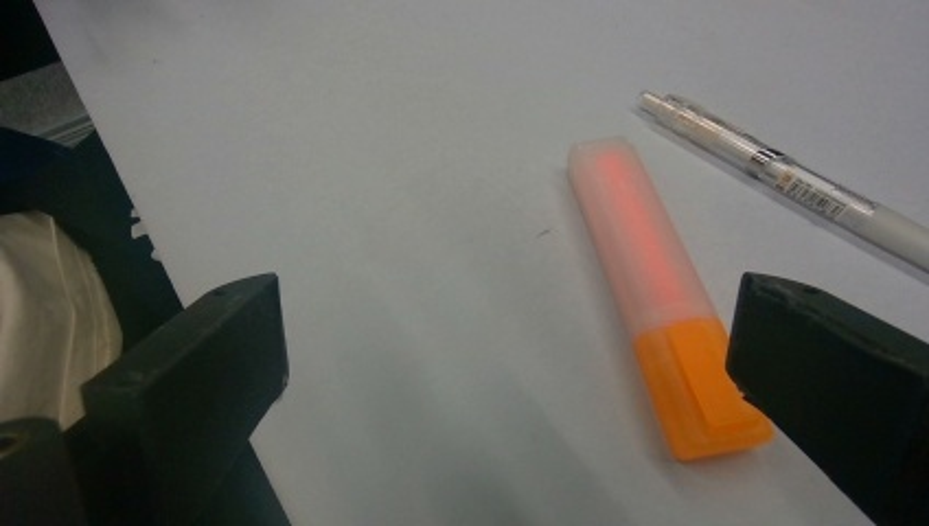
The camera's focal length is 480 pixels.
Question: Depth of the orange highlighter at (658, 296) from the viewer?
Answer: about 149 mm

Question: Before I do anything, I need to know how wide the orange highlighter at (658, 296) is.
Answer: about 28 mm

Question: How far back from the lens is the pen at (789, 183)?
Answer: about 180 mm

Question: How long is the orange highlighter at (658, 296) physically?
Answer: about 113 mm

